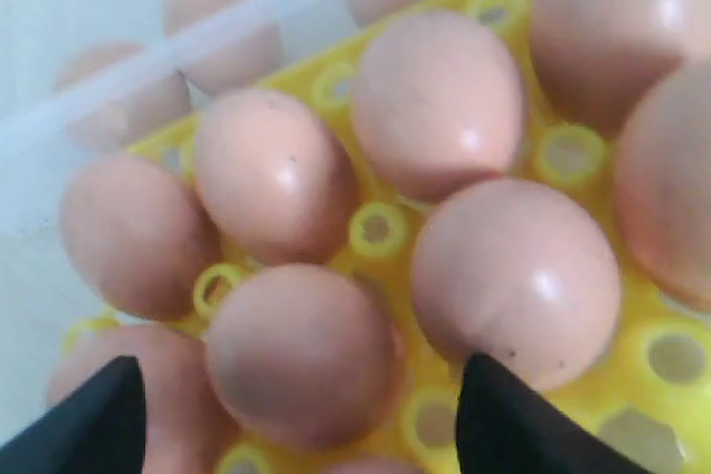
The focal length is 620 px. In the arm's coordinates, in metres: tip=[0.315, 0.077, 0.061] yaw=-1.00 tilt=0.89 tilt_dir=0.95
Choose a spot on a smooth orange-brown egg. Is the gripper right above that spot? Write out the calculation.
Smooth orange-brown egg: at (301, 355)
Spot straight below the gripper: (317, 406)
Gap right in the image: about -0.003 m
Gap up in the image: about 0.009 m
Image right, in the arm's axes = (cos(yaw), sin(yaw)) = (cos(-1.00), sin(-1.00)) = (0.540, -0.841)
Image up, in the arm's axes = (-sin(yaw), cos(yaw)) = (0.841, 0.540)
Move = gap right * image right + gap up * image up = -0.003 * (0.540, -0.841) + 0.009 * (0.841, 0.540) = (0.006, 0.007) m
Target = tip + move = (0.315, 0.077) + (0.006, 0.007) = (0.321, 0.084) m
Length of the move = sqrt(0.006^2 + 0.007^2) = 0.009 m
Lined up (within 0.02 m)? 0.009 < 0.02, so yes
